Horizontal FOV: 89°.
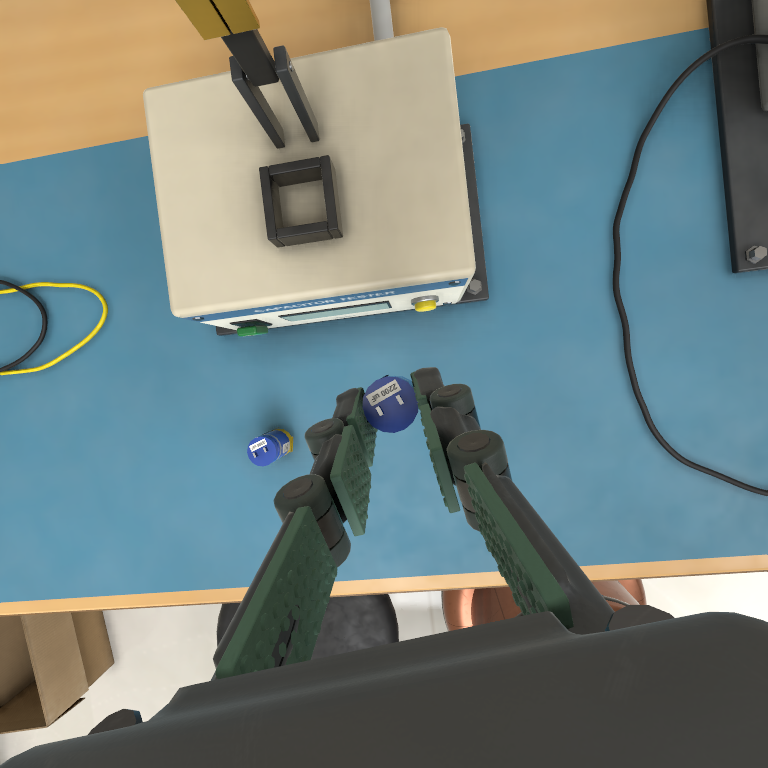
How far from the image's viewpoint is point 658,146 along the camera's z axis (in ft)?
1.062

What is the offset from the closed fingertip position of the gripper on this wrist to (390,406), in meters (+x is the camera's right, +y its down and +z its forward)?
(-0.002, -0.006, 0.003)

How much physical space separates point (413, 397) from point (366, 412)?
2.2cm

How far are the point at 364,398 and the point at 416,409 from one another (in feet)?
0.077

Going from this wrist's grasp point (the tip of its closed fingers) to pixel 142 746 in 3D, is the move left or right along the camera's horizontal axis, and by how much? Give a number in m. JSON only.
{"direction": "left", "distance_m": 0.031}

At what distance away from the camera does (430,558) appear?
0.355m

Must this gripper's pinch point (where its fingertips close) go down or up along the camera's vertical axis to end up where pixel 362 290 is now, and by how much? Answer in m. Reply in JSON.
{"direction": "up", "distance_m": 0.075}

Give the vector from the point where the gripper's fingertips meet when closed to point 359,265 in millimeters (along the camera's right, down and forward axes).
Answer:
(-20, -89, 73)

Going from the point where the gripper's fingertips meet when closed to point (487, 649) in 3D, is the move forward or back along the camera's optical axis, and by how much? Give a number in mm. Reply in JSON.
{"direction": "back", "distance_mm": 125}

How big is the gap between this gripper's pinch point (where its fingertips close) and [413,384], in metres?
0.018

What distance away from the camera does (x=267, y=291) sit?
249 millimetres

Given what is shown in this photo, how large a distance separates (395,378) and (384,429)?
0.91 inches

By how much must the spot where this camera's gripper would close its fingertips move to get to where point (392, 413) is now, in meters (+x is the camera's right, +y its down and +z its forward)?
(-0.001, -0.003, 0.003)

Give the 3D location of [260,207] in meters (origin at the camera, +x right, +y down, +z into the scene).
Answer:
(-0.078, -0.112, 0.247)

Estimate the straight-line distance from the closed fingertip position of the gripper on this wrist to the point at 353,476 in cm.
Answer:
4.4

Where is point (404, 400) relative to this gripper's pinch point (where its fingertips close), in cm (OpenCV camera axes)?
(0.5, -0.9, 0.2)

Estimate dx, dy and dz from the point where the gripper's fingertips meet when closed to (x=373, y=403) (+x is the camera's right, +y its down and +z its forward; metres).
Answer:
(-0.009, -0.007, 0.003)

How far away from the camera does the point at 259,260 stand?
0.248 m

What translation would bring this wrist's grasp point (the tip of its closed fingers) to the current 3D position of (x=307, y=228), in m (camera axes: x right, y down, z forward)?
(-0.049, -0.107, 0.059)

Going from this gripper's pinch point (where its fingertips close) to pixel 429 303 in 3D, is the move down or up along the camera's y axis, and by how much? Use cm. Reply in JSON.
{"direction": "up", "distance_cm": 7.5}
